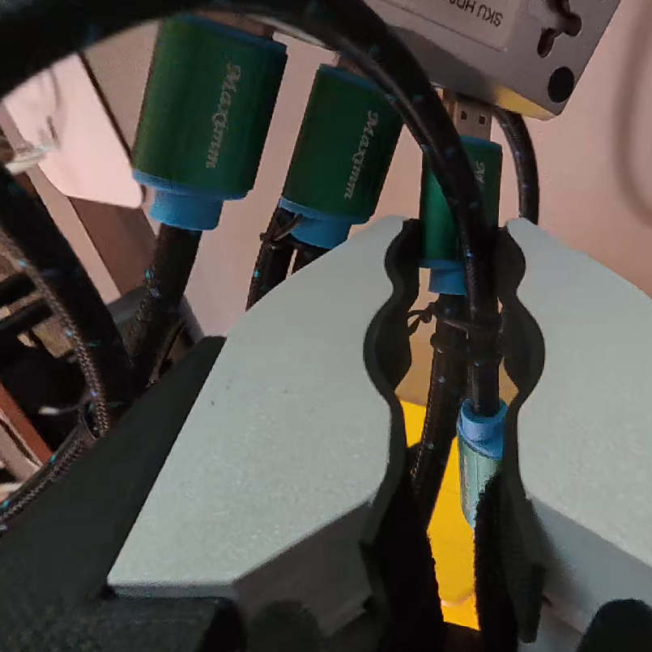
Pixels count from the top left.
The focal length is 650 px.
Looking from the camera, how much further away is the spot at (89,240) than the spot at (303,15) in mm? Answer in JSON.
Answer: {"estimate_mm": 562}
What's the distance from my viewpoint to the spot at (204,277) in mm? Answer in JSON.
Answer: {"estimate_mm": 506}
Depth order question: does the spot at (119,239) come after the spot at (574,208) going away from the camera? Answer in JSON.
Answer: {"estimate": true}
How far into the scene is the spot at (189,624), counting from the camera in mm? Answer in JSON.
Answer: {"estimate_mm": 66}
